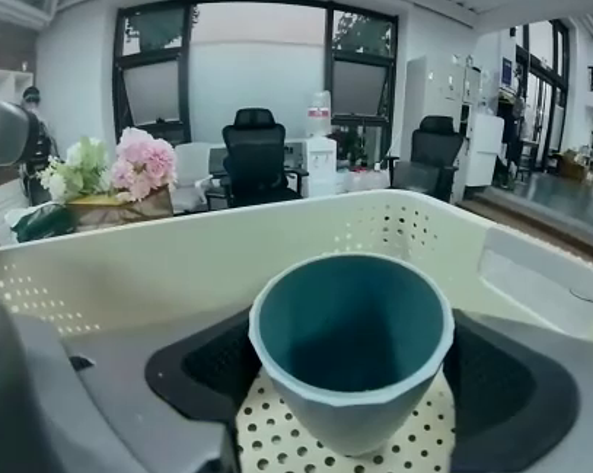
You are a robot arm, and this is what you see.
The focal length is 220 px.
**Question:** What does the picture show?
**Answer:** A gripper's wide-angle view of a teal cup over a pale perforated basket, in an office-like room with black chairs, a water dispenser and flowers.

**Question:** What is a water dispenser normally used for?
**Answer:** It is used to supply drinking water.

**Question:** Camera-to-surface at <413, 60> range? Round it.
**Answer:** About 6 feet

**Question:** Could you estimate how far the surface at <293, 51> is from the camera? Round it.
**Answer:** About 7 feet

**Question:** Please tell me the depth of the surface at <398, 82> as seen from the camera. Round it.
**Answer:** About 7 feet

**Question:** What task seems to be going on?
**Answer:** Moving a cup into or out of a basket.

